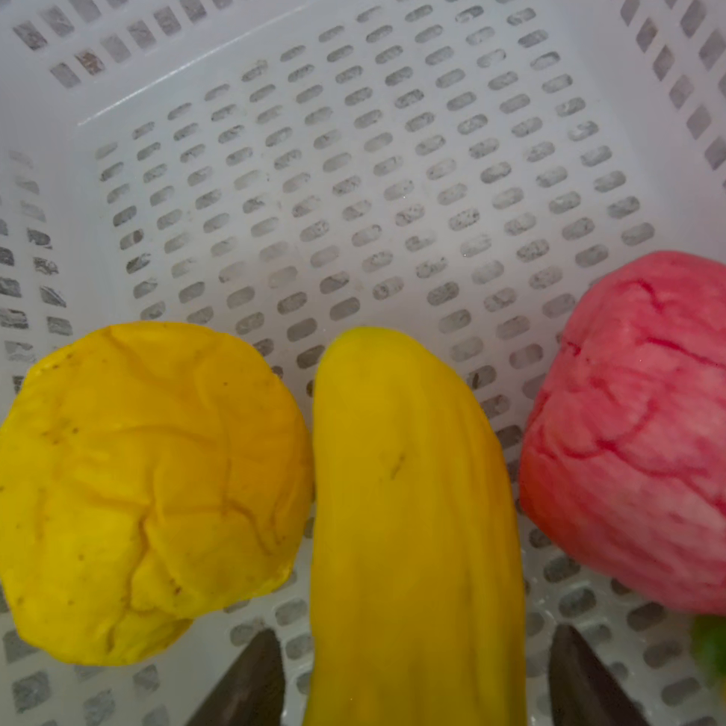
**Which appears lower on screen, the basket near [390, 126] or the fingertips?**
the fingertips

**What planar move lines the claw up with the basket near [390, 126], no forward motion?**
0.5 cm left; 7.9 cm up

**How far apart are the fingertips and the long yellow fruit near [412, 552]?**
1.9 cm

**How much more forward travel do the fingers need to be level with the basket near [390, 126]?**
13.4 cm

